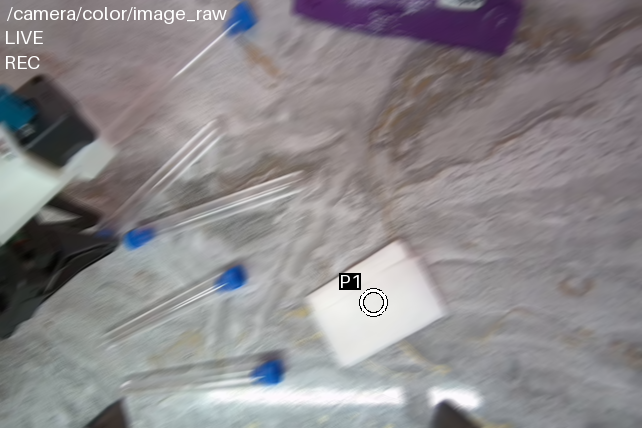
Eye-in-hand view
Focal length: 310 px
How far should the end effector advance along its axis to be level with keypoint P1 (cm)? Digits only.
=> 10
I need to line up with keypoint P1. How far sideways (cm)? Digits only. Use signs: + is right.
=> 6
